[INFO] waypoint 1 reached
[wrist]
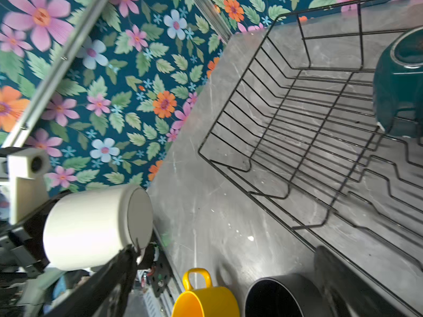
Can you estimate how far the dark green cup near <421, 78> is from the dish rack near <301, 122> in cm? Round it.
Approximately 21 cm.
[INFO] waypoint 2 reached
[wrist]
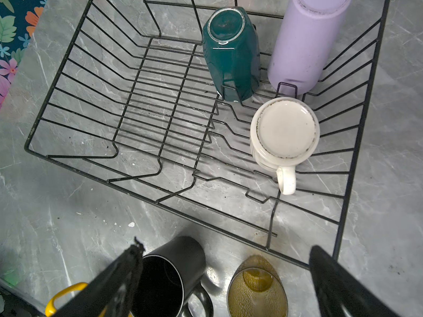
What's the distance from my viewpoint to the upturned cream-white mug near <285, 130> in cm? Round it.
That's 21 cm.
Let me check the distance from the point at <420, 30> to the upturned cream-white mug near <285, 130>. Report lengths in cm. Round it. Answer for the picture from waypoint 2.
approx 33 cm
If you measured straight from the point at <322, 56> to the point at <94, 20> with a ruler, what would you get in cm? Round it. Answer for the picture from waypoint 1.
Close to 63 cm.
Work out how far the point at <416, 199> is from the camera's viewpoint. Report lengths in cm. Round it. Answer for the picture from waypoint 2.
That's 25 cm.
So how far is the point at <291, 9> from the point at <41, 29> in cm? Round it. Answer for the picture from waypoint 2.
Roughly 68 cm.
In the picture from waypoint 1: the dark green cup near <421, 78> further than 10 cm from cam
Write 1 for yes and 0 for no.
1
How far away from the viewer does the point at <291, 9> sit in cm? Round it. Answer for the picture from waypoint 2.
That's 19 cm.
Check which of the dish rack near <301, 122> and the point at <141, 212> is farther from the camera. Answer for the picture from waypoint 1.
The dish rack near <301, 122>.
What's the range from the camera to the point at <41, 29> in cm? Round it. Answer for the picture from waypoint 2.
Estimated at 53 cm.
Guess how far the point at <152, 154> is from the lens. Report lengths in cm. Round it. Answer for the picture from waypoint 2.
Its depth is about 36 cm.
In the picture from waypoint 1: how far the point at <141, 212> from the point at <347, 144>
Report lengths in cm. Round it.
Estimated: 34 cm.
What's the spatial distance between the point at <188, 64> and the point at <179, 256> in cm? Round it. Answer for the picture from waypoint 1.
Best guess: 66 cm.
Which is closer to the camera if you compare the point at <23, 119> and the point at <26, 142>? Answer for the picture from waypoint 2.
The point at <26, 142> sits closer.
